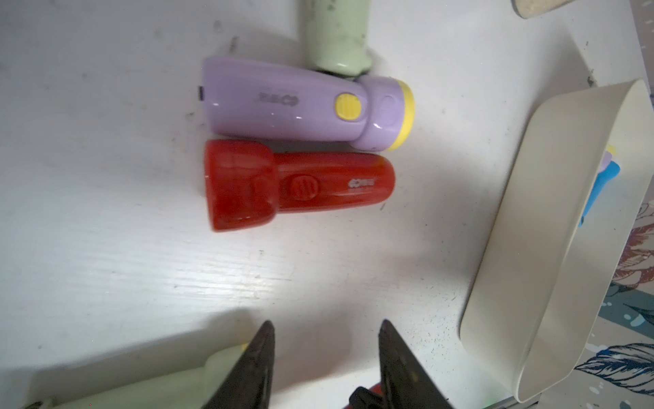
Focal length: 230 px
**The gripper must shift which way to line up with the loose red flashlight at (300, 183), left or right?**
Left, no doubt.

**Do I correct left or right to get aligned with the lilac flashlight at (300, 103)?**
left

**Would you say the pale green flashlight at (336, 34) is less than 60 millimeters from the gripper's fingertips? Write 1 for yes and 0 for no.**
0

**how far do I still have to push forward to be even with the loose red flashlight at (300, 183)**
52 millimeters ahead.

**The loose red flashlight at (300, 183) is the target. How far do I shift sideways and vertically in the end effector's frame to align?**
You'd move 14 millimeters left and 39 millimeters up.

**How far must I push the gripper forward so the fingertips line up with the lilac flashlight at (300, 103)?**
Looks like 63 millimeters.

